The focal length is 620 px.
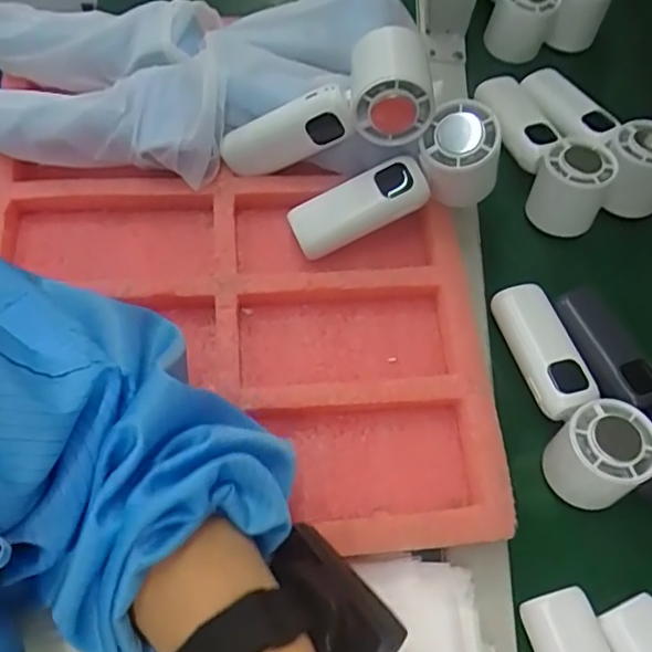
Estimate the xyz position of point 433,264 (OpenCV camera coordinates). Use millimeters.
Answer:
(77, -44, 441)

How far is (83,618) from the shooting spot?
0.884 feet

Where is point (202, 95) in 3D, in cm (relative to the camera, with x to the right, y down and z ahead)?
(-8.6, -16.1, 43.4)

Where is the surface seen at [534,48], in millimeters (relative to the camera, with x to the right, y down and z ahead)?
(193, -258, 575)

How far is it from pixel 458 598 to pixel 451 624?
0.015 m

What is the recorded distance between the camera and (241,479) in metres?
0.285

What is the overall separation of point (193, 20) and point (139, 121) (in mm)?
119

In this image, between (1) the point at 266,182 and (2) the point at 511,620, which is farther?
(1) the point at 266,182

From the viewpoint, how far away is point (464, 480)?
382mm

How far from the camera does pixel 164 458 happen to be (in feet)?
0.909

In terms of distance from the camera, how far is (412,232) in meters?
0.444

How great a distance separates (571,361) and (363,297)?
0.480ft

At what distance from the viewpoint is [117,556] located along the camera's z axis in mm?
252

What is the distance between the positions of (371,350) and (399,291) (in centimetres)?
4.8

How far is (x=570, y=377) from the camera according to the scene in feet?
1.349

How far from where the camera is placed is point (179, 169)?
0.445m

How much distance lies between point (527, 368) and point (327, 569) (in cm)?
20.6

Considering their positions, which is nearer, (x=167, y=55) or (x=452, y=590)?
(x=452, y=590)

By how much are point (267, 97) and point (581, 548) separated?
401mm

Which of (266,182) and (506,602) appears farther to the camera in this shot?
(266,182)

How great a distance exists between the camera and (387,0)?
0.500m
